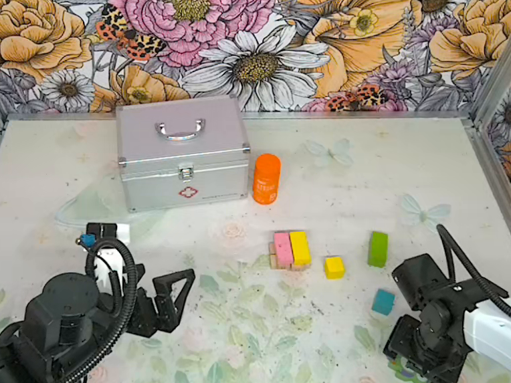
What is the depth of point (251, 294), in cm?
94.3
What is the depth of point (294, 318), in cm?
91.3
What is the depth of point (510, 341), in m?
0.547
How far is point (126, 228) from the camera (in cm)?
63.8
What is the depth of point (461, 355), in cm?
76.2
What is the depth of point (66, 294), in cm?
52.5
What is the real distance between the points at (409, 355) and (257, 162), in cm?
43.8
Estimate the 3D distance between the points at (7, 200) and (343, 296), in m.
0.717
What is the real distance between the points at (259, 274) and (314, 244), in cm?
13.0
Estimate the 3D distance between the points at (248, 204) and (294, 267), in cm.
18.8
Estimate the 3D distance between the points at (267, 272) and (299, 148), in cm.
32.8
